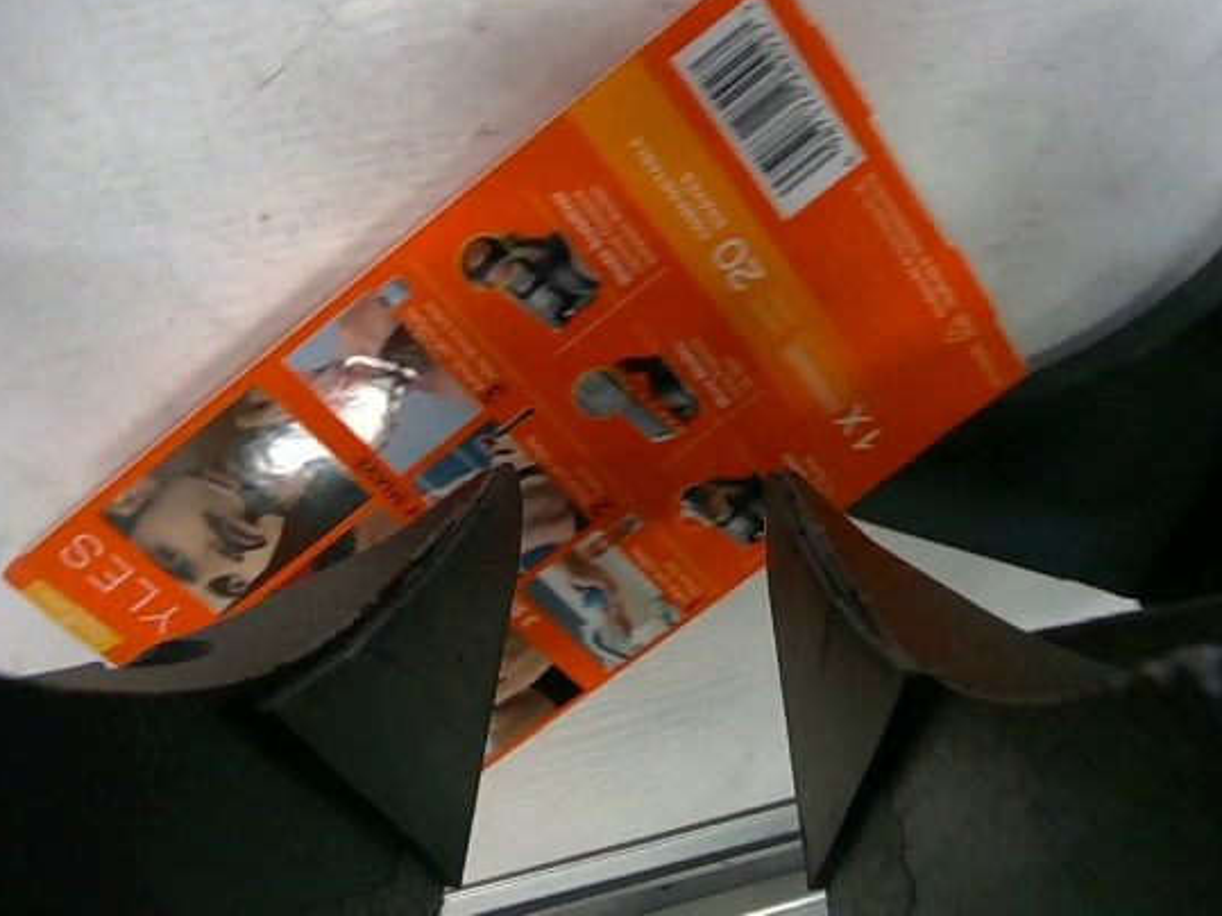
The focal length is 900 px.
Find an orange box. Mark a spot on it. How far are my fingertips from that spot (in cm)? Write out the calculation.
Where the fingertips would meet: pixel (645, 484), depth ≈ 14.9 cm
Orange box: pixel (697, 293), depth ≈ 16.4 cm
Ahead = object depth - fingertip depth = 16.4 - 14.9 = 1.5 cm
Right of the fingertips ≈ 0.9 cm
Down from the fingertips ≈ -3.3 cm
Straight-line distance = √(ahead² + right² + down²) = √(1.5² + 0.9² + (-3.3)²) = 3.7 cm
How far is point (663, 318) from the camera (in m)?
0.165
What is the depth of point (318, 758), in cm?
6.6
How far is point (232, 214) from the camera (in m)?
0.170
